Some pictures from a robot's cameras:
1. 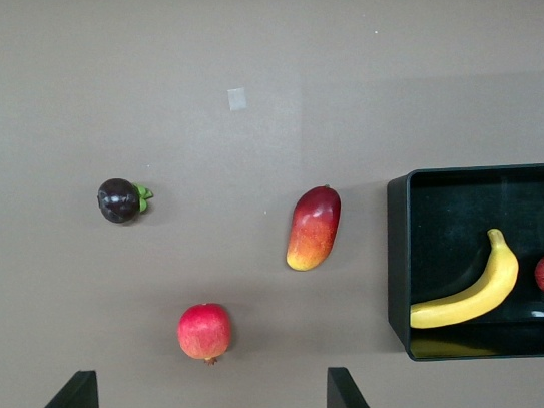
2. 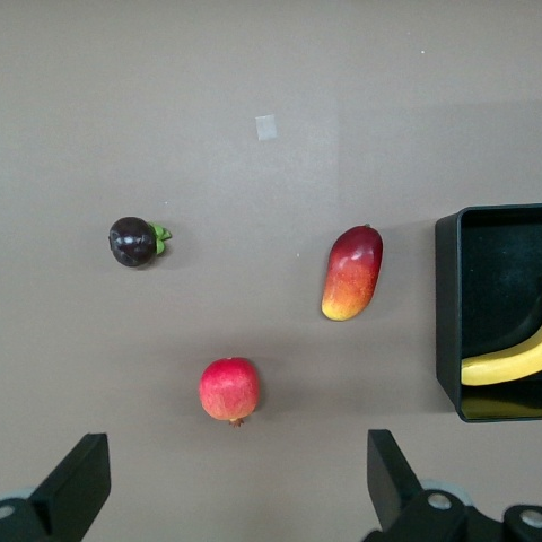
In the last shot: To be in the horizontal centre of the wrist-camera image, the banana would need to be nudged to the left.
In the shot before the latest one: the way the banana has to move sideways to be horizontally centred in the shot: left.
